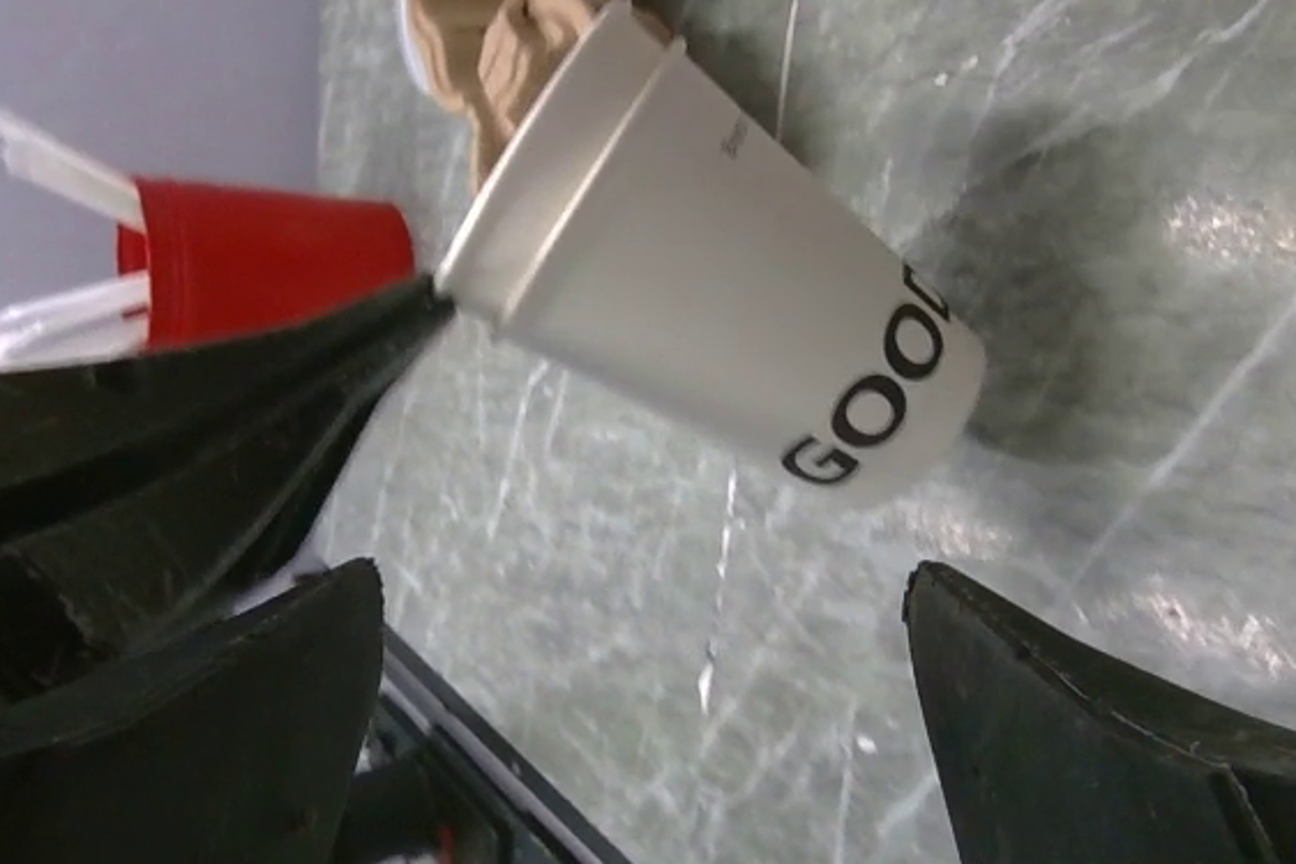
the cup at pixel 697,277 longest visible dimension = 5.0 inches
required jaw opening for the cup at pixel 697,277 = 2.7 inches
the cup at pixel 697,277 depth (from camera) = 8.0 inches
